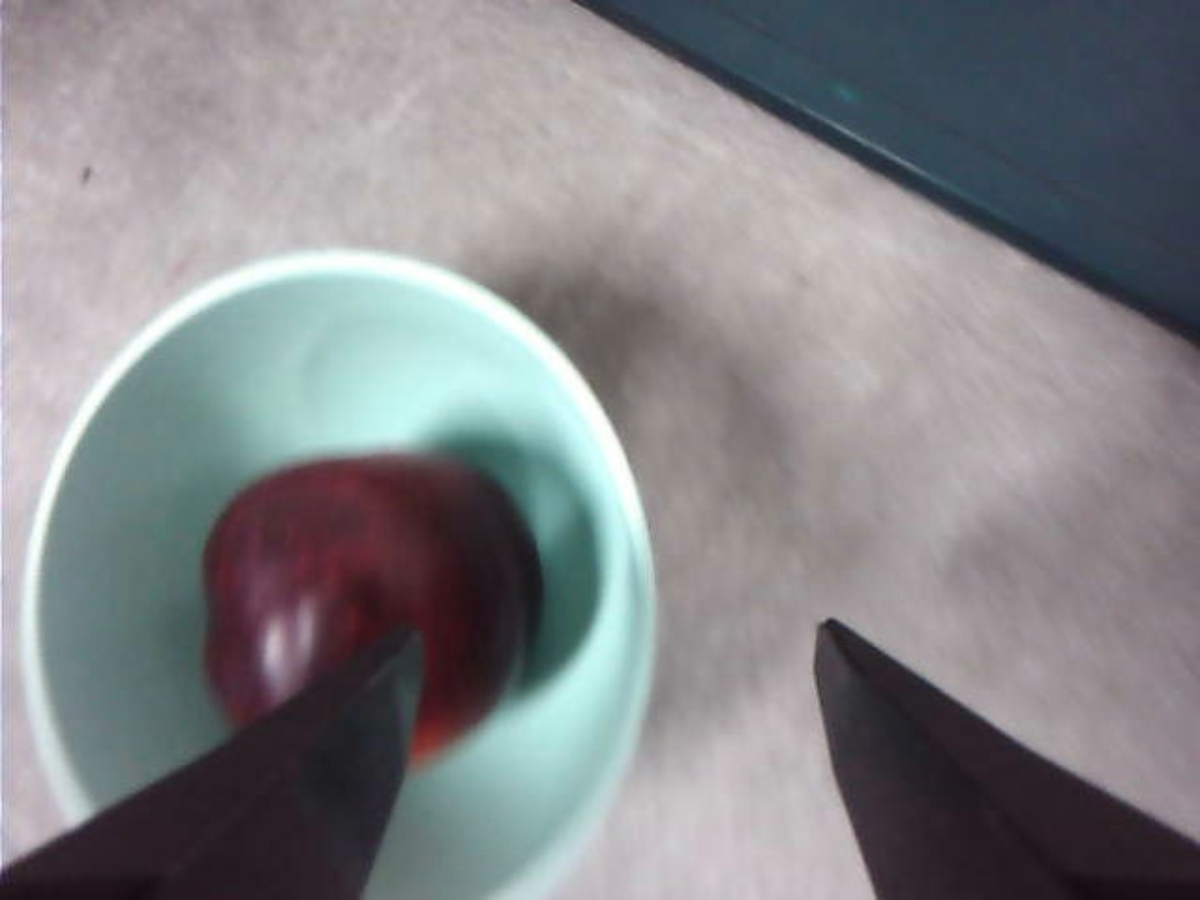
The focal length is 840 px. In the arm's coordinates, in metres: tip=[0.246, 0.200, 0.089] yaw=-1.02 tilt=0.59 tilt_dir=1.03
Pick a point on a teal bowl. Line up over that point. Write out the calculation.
Teal bowl: pixel (310, 355)
Where the gripper would land: (660, 638)
Gap right in the picture ≈ -0.078 m
Gap up in the picture ≈ 0.056 m
Picture right, in the arm's axes = (cos(yaw), sin(yaw)) = (cos(-1.02), sin(-1.02)) = (0.523, -0.852)
Picture up, in the arm's axes = (-sin(yaw), cos(yaw)) = (0.852, 0.523)
Move = gap right × picture right + gap up × picture up = -0.078 × (0.523, -0.852) + 0.056 × (0.852, 0.523) = (0.007, 0.096) m
Goal = tip + move = (0.246, 0.200) + (0.007, 0.096) = (0.253, 0.296) m
Distance to move = √(0.007² + 0.096²) = 0.096 m
Already lined up (within 0.02 m)? 0.096 ≥ 0.02, so no
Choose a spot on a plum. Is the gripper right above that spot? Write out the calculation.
Plum: pixel (334, 552)
Where the gripper would land: (660, 638)
Gap right in the picture ≈ -0.052 m
Gap up in the picture ≈ 0.014 m
Picture right, in the arm's axes = (cos(yaw), sin(yaw)) = (cos(-1.02), sin(-1.02)) = (0.523, -0.852)
Picture up, in the arm's axes = (-sin(yaw), cos(yaw)) = (0.852, 0.523)
Move = gap right × picture right + gap up × picture up = -0.052 × (0.523, -0.852) + 0.014 × (0.852, 0.523) = (-0.015, 0.052) m
Goal = tip + move = (0.246, 0.200) + (-0.015, 0.052) = (0.231, 0.252) m
Distance to move = √((-0.015)² + 0.052²) = 0.054 m
Lined up (within 0.02 m)? 0.054 ≥ 0.02, so no
